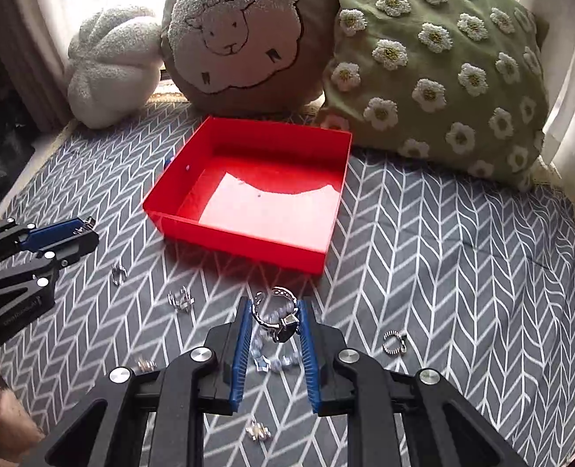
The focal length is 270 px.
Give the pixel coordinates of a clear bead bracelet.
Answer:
(271, 360)

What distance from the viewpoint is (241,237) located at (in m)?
0.250

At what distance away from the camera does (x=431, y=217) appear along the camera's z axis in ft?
1.021

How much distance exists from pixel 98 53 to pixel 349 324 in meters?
0.654

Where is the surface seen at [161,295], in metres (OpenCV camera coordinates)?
(-0.137, 0.069, 0.268)

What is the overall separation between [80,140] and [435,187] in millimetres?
733

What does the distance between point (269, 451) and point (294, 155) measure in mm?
355

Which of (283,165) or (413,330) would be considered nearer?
(413,330)

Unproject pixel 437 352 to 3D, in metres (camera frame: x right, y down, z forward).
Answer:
(0.150, 0.117, 0.219)

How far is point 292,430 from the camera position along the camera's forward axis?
0.190 m

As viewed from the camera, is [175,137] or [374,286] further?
[175,137]

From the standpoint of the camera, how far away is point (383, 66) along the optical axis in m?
0.291

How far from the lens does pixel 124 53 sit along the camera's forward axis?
36.9 cm

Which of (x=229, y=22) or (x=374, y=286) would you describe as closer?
(x=374, y=286)

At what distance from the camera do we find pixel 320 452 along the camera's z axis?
0.579ft

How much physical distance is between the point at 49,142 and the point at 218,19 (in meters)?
0.595

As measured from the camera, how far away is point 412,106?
30.2cm

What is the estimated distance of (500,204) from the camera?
1.007ft

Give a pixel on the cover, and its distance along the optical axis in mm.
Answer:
(117, 274), 283 mm
